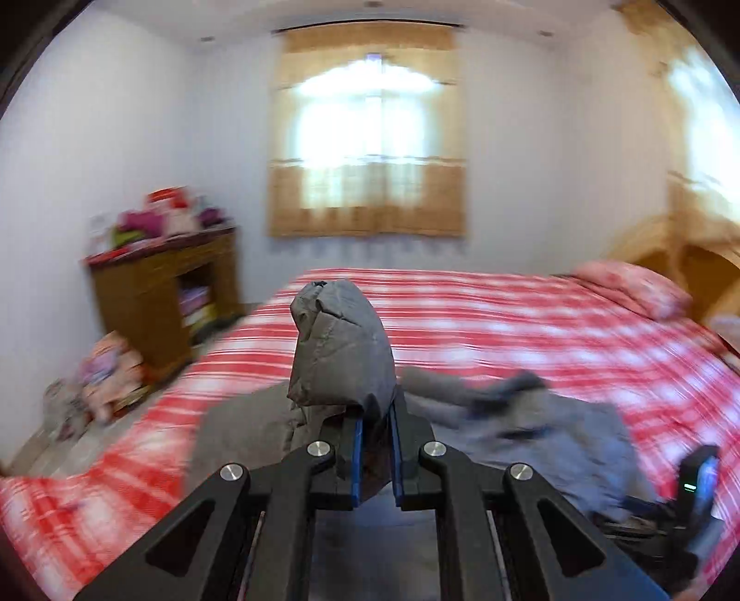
(1) Depth to the point at 436,498, please.
Solution: Roughly 6 cm.
(2) From the viewpoint of this shot, is the point at 588,175 under 360 cm away? Return a boolean.
Solution: true
(3) Which object has the greater depth, the point at 470,305 or the point at 557,148?
Solution: The point at 557,148 is deeper.
(4) How far does the camera sit from the point at 238,240?
Solution: I'd say 215 cm.
